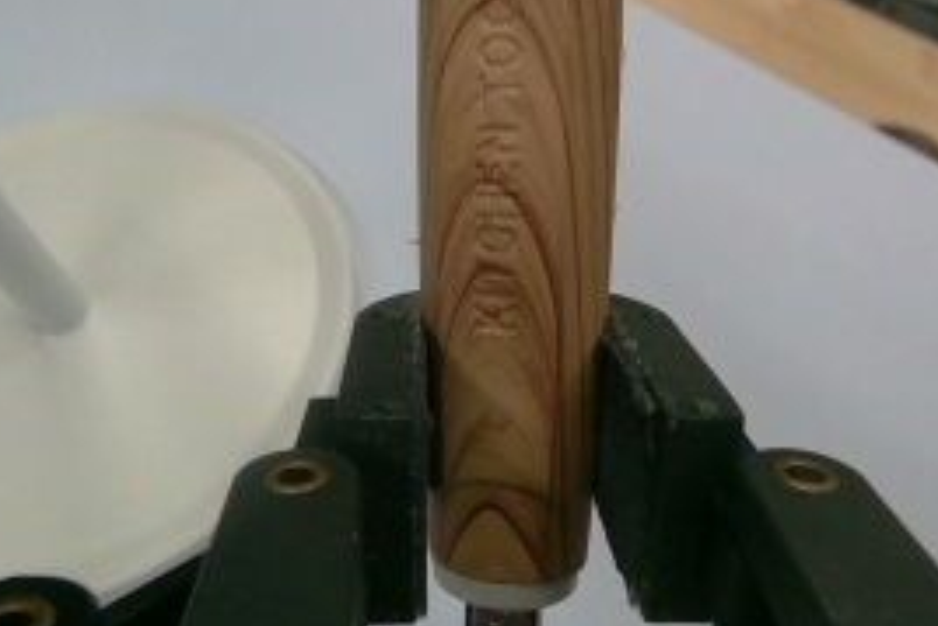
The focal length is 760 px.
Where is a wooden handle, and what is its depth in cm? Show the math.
Location: (523, 232)
Endpoints: (421, 262), (610, 262)
Span in the image = 610 − 421 = 189 px
Real span ≈ 2.2 cm
Depth = focal length × real span ÷ span in the image = 760 × 2.2 ÷ 189 = 8.8 cm
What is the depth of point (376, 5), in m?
0.364
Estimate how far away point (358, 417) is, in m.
0.073
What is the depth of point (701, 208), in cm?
29.1
